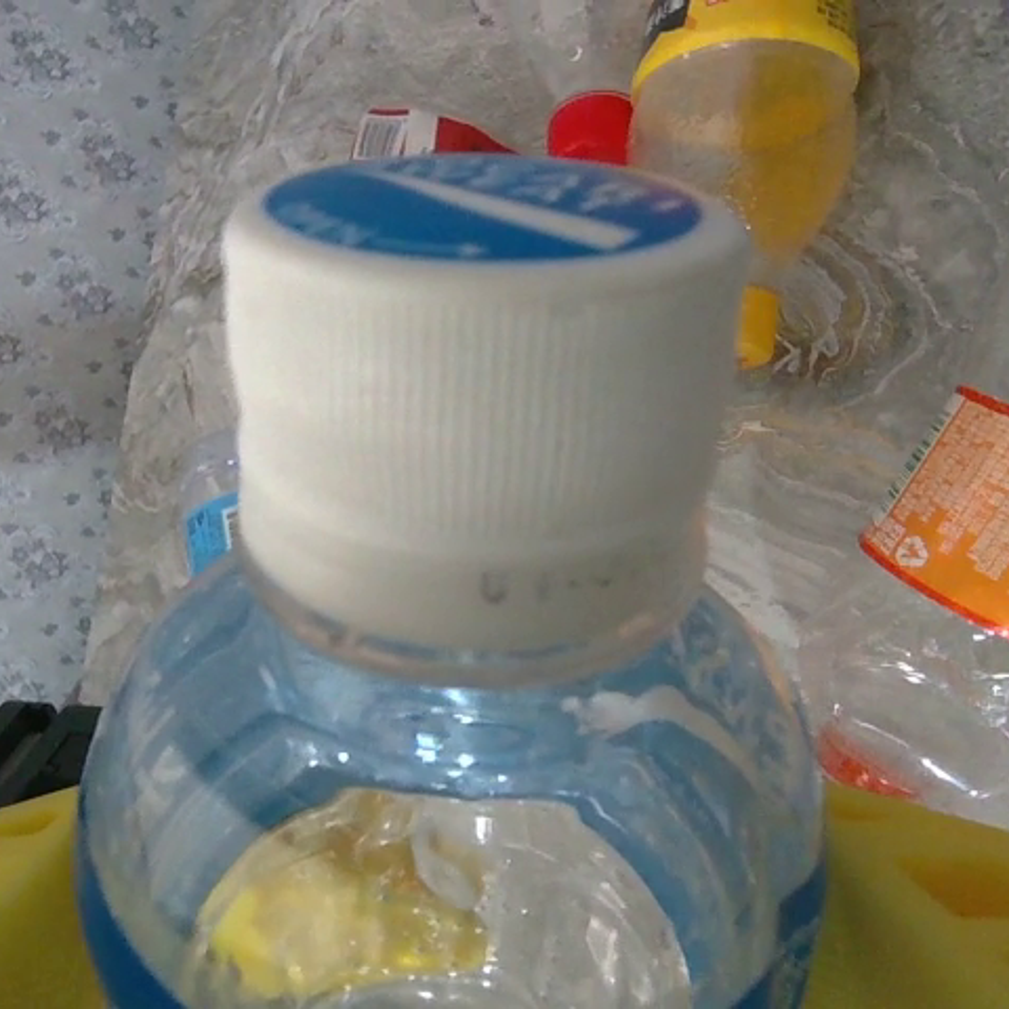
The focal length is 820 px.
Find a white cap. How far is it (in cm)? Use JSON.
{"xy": [486, 341], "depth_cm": 5.5}
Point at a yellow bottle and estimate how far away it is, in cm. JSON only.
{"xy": [743, 83], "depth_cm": 22.6}
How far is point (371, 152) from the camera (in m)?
0.329
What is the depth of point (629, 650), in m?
0.068
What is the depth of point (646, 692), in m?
0.067
